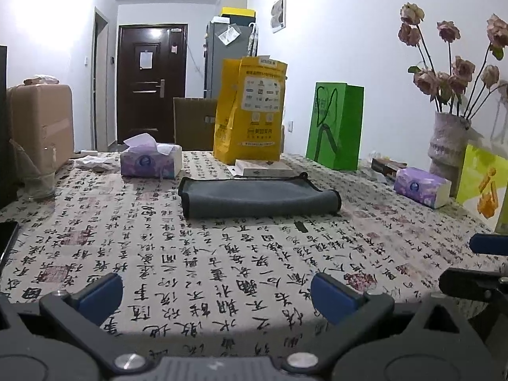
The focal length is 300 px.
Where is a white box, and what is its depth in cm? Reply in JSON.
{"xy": [262, 168], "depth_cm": 71.9}
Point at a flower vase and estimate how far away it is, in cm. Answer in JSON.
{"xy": [448, 145], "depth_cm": 63.0}
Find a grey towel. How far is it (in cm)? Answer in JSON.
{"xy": [258, 198], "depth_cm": 52.6}
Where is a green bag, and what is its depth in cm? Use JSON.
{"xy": [335, 125], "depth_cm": 81.6}
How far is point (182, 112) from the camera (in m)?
1.46
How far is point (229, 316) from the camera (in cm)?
27.1
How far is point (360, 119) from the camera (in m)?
0.80
